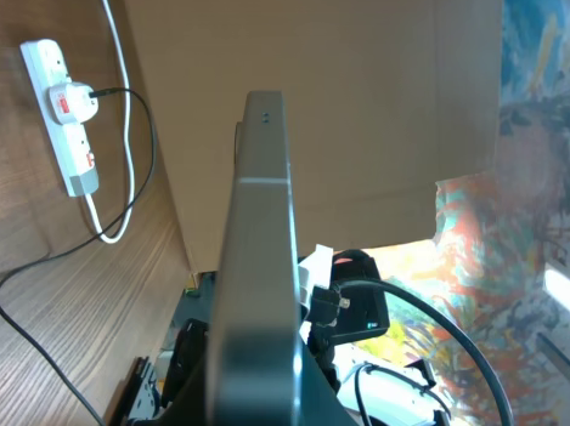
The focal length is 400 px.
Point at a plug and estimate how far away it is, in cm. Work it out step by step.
Location: (75, 106)
Edges: (53, 109), (90, 97)
Apparent size = sqrt((90 - 53)^2 + (109 - 97)^2) = 39 px
True size ≈ 4.6 cm
Distance = focal length * true size / apparent size = 400 * 4.6 / 39 = 47.2 cm
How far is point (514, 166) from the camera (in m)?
2.450
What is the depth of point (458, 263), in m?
2.718
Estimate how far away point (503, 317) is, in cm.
284.3
